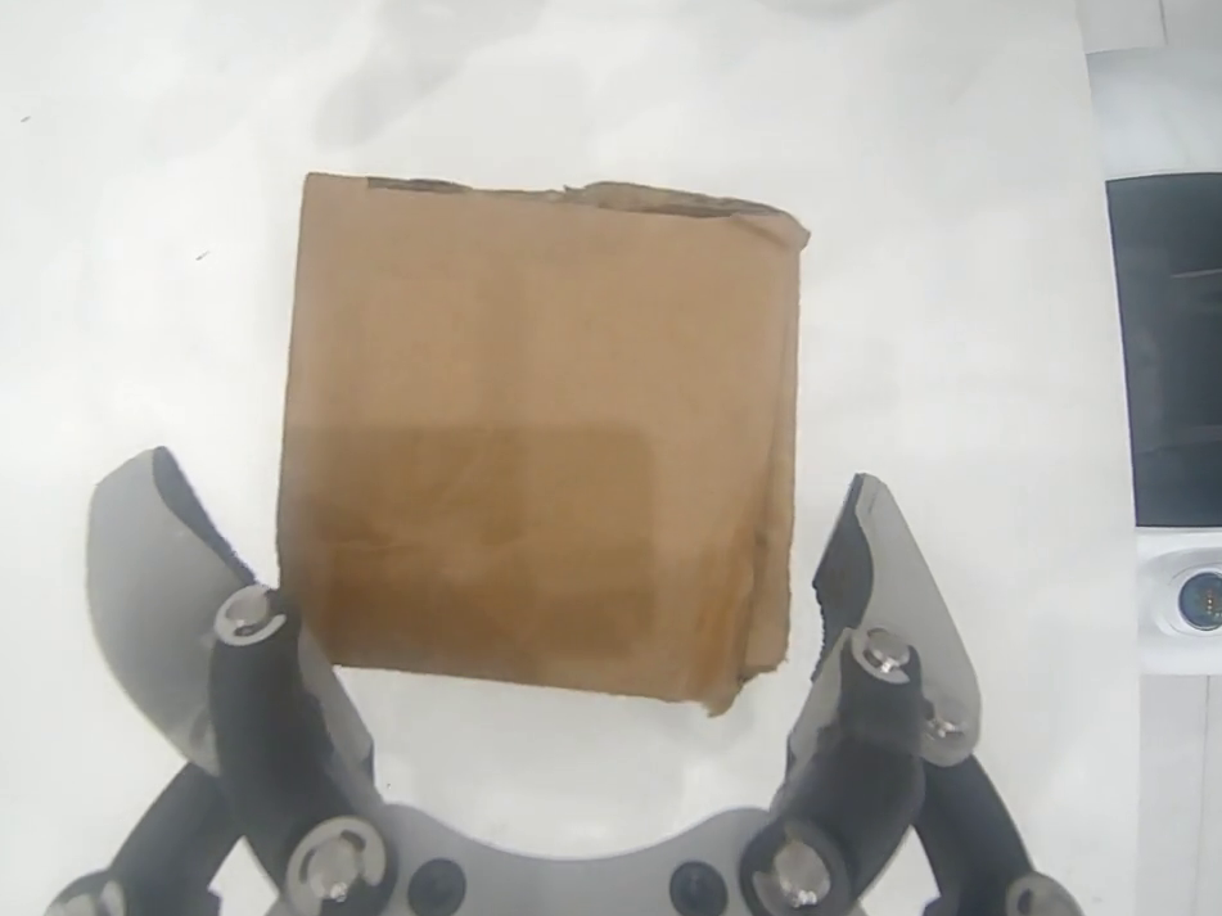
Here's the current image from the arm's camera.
**Question:** Any idea how wide the carton is?
A. 2.8 cm B. 1.7 cm C. 4.8 cm D. 8.3 cm
**Answer:** D

**Question:** Distance of the carton from the lens?
A. 6.1 cm B. 3.8 cm C. 2.3 cm D. 9.8 cm
**Answer:** D

